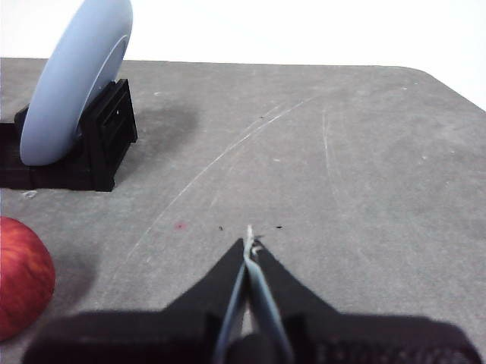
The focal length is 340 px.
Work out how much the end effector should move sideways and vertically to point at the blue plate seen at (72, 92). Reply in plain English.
Approximately 13.8 cm to the left and 4.0 cm up.

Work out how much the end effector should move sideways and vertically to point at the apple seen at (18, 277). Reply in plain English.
Approximately 13.0 cm to the left and 4.8 cm down.

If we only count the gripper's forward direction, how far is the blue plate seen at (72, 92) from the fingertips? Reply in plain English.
Something like 16.2 cm.

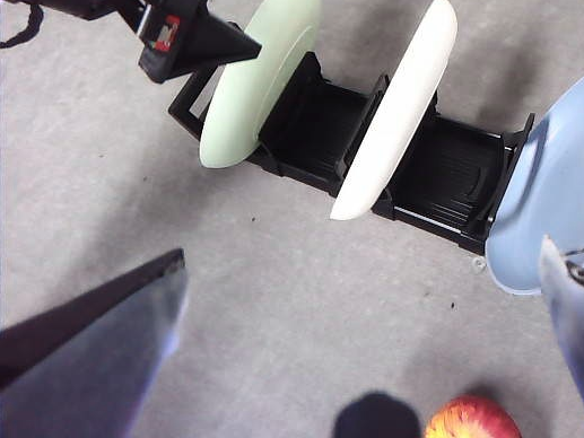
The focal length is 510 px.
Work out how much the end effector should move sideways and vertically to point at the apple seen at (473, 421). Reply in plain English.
Approximately 7.2 cm to the right and 21.7 cm down.

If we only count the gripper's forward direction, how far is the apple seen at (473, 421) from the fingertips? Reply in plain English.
Something like 14.7 cm.

